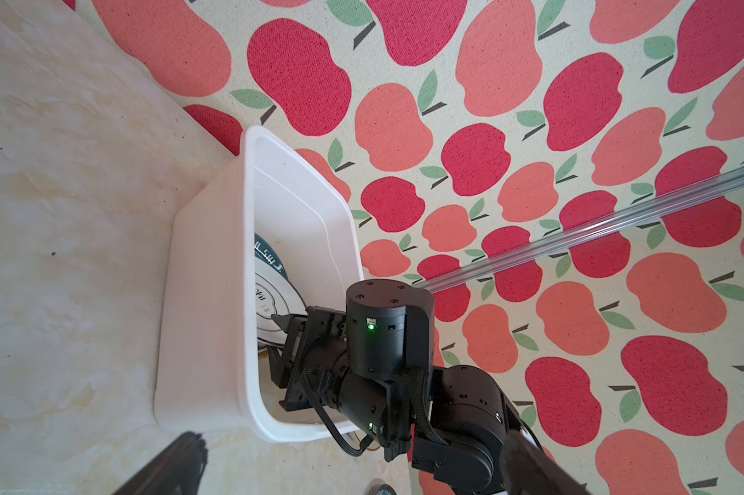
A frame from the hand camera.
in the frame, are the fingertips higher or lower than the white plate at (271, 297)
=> lower
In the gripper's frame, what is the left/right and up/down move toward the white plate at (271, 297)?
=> 11.7 cm to the left and 16.2 cm down
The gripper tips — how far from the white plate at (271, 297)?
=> 40.3 cm
